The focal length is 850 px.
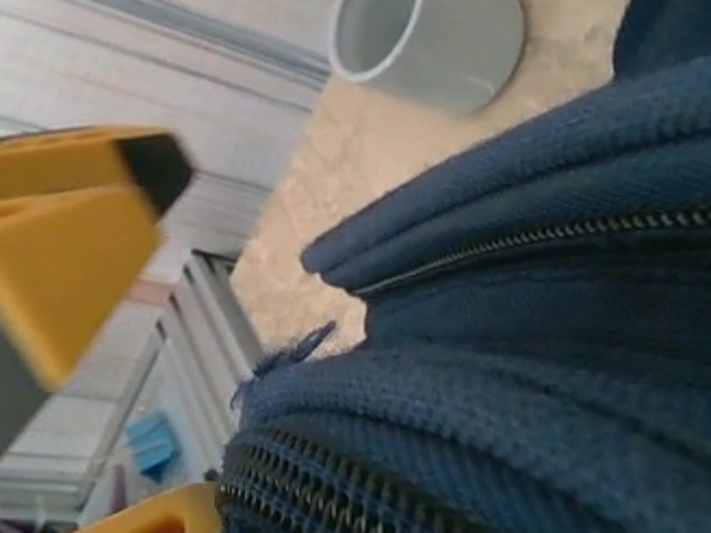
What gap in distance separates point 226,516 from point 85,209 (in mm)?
106

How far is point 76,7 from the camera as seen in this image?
21.33 inches

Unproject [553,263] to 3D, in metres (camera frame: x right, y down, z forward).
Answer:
(0.020, 0.000, 0.091)

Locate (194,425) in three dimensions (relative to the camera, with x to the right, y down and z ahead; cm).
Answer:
(-12.4, 12.2, 64.6)

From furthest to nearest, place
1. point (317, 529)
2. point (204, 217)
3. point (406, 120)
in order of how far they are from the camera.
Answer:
1. point (204, 217)
2. point (406, 120)
3. point (317, 529)

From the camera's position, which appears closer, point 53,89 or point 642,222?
point 642,222

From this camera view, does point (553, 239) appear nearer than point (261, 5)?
Yes

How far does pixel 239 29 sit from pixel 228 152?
10.2 centimetres

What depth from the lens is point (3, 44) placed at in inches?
21.06

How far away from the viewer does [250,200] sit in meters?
0.695

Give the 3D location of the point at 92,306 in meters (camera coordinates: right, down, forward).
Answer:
(-0.053, 0.008, 0.168)

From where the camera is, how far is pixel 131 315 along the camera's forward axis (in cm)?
71.8

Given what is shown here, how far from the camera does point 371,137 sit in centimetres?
52.6

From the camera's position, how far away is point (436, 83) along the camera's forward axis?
0.422 metres

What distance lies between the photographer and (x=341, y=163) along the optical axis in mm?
547

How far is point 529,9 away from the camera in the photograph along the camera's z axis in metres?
0.438

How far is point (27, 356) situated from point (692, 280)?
121 millimetres

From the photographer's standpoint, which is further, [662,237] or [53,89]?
[53,89]

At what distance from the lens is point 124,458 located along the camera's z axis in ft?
2.211

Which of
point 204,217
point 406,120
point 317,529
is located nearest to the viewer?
point 317,529

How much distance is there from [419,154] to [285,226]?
0.140 meters

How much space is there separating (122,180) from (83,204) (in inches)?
2.49

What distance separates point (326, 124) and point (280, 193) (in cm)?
6.4
